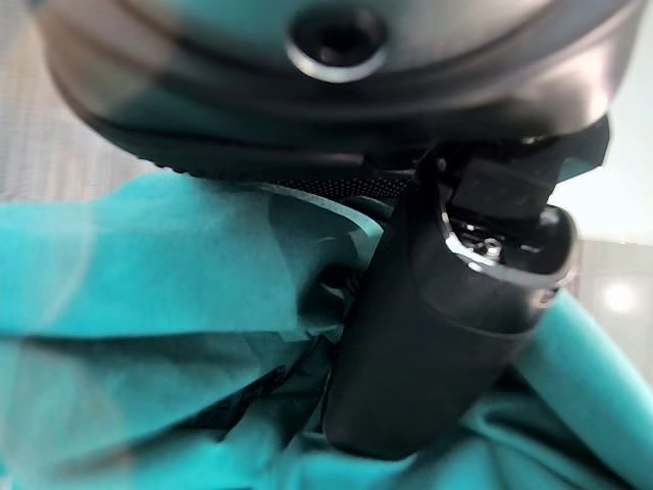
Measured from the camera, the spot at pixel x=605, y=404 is 71 mm away.
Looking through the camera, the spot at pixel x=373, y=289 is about 73 mm away.
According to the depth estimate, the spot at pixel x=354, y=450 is 86 mm from the camera.
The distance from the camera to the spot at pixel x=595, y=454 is 73 mm.
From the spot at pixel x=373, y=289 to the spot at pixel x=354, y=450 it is 48 mm.
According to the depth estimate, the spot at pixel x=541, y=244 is 67 mm from the camera.
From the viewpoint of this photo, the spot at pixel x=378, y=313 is 72 mm away.
